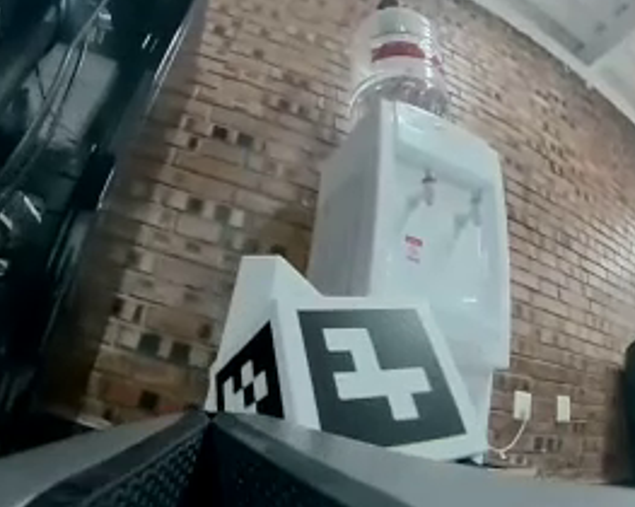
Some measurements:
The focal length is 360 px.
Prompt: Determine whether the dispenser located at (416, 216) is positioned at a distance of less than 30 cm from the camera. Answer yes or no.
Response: no

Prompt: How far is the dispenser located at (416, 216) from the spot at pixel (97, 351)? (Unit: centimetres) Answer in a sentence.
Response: The dispenser located at (416, 216) and the spot at pixel (97, 351) sit about 66.6 cm from each other.

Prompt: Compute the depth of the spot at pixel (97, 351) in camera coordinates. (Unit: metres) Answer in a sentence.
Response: Seen from the camera, the spot at pixel (97, 351) lies at a depth of 0.631 m.

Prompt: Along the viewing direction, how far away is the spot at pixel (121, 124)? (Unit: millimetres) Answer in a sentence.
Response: The spot at pixel (121, 124) has a depth from the camera of 415 mm.

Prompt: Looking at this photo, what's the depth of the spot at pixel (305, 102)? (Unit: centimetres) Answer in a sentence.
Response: The distance between the lens and the spot at pixel (305, 102) is 110.7 cm.

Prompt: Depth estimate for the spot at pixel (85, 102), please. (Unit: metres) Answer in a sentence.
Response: The spot at pixel (85, 102) appears at a camera distance of 0.405 m.

